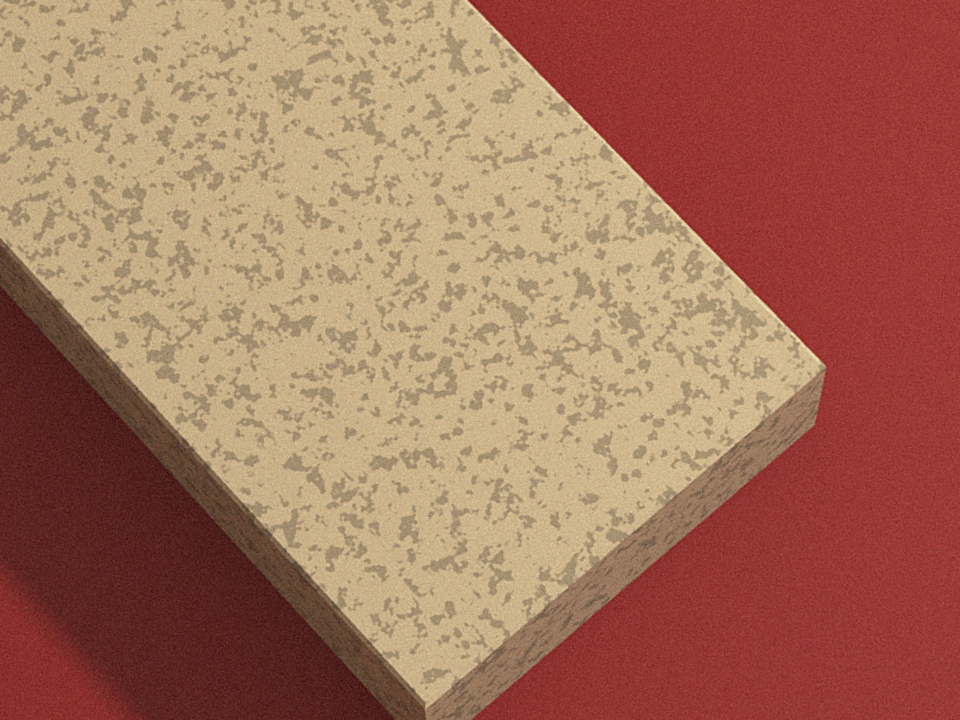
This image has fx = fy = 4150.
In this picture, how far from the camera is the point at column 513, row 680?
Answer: 30.4 inches
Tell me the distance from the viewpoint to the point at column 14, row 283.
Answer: 31.0 inches
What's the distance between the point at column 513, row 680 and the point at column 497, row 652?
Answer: 1.1 inches
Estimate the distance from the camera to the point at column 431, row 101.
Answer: 30.7 inches
